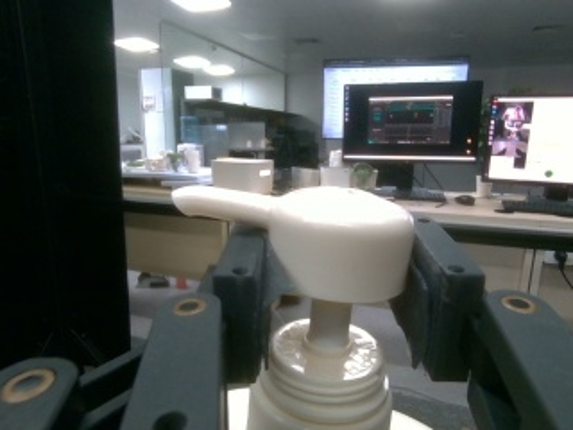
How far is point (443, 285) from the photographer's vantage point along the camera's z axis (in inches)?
2.94

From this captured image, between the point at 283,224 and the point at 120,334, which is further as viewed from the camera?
the point at 120,334

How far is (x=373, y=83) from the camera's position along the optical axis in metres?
1.763

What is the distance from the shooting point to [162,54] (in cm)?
394.3

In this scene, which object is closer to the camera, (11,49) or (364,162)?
(11,49)

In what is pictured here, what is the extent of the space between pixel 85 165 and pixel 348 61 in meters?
3.202

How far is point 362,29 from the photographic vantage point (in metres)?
3.940

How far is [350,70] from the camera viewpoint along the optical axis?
3.873 m

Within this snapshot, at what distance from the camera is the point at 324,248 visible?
0.083 m

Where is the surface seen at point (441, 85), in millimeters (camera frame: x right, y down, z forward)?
(682, -570, 1687)

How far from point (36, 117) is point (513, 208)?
1699 millimetres

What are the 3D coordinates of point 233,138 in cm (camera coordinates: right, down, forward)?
(-61.1, -88.7, 455.5)

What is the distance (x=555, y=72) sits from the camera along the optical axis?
3648 mm

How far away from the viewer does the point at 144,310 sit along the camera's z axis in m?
2.244

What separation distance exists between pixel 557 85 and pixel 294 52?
263.3cm

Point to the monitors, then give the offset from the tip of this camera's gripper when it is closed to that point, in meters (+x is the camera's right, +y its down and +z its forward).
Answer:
(410,122), offset (0.556, -0.428, 1.642)

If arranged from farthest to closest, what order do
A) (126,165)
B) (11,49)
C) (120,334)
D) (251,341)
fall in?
(126,165) → (120,334) → (11,49) → (251,341)

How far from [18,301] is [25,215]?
30.4 centimetres
